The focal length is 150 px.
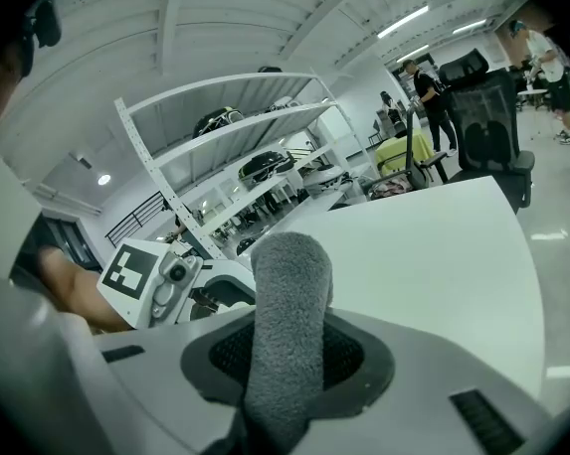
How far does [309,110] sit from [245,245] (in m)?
1.544

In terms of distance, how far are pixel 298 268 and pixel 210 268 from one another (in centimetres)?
13.5

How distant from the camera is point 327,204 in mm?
1201

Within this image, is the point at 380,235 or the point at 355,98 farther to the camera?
the point at 355,98

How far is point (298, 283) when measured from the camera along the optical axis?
2.79 inches

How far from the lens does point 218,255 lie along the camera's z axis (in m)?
0.709

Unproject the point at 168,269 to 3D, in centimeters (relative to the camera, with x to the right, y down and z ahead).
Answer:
(-11.7, 4.2, 12.7)

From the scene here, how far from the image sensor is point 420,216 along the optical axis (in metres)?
0.272

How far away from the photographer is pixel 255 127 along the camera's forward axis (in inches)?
40.91

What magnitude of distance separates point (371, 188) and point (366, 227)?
30.27 inches

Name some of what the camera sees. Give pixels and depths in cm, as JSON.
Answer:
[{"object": "thick grey fleecy cloth", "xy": [291, 272], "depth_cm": 7.4}]

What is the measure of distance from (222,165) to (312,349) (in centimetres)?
153.7

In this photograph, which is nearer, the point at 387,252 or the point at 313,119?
the point at 387,252

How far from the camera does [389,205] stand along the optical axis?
1.271 feet

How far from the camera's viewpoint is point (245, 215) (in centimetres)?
522.7

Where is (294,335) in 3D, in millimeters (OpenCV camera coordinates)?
(4, 49, 59)

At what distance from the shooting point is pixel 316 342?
0.203 ft

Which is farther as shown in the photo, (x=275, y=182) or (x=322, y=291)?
(x=275, y=182)
